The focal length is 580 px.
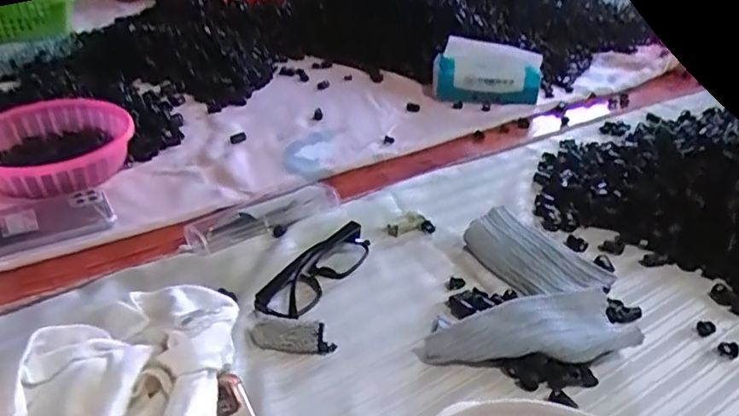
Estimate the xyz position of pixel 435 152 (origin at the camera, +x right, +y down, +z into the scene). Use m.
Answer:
(0.090, -0.076, 0.786)

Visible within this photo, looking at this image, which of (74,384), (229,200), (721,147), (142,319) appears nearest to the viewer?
(74,384)

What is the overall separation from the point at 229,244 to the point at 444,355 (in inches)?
9.50

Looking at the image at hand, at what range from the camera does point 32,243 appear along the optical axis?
62.2 centimetres

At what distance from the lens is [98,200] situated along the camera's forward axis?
2.213ft

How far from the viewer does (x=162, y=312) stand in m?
0.45

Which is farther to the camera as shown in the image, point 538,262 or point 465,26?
point 465,26

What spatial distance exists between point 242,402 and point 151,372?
6.4 centimetres

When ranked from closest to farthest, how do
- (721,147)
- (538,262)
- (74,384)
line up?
(74,384) → (538,262) → (721,147)

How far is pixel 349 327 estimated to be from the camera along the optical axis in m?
0.48

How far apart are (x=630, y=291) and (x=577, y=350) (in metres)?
0.11

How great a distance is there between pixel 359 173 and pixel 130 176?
1.006 feet

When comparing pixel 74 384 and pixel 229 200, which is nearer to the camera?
pixel 74 384

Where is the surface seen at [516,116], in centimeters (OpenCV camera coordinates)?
(22.5, -14.0, 88.7)

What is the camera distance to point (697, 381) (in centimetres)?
43.2

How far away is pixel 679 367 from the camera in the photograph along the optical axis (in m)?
0.44

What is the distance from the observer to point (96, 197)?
67.6 centimetres

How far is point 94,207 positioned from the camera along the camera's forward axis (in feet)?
2.18

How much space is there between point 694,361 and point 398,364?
0.23 metres

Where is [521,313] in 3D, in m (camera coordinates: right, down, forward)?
(0.116, 0.081, 0.444)

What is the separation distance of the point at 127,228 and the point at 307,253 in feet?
0.81

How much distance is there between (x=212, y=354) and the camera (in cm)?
38.9

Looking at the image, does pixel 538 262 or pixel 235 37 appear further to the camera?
pixel 235 37
